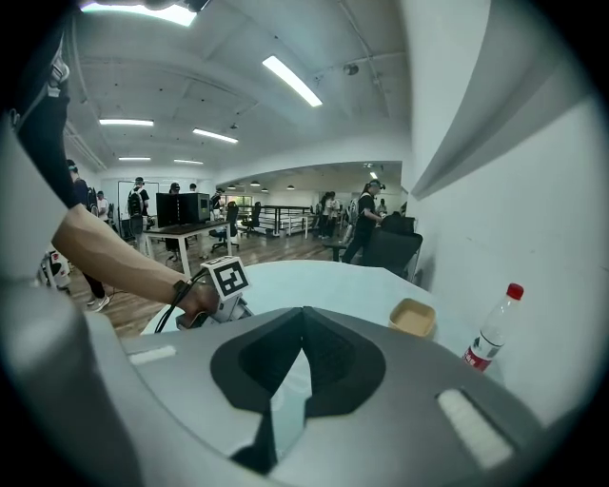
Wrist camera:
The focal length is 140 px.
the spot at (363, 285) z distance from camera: 2 feet
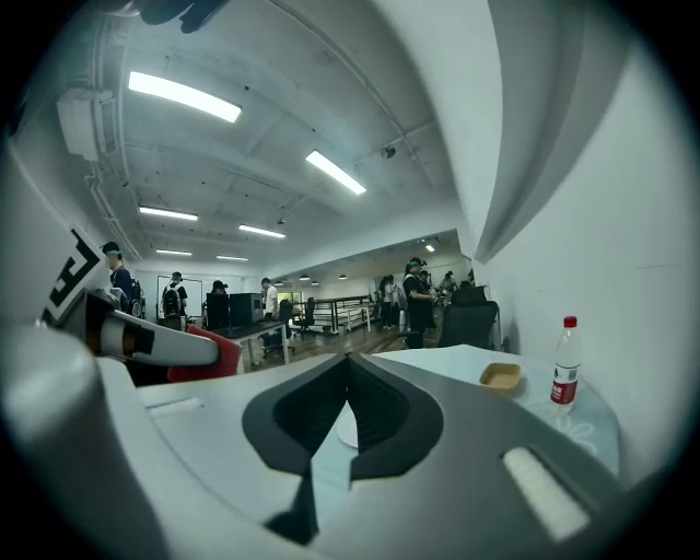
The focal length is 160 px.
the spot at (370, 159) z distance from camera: 8 feet
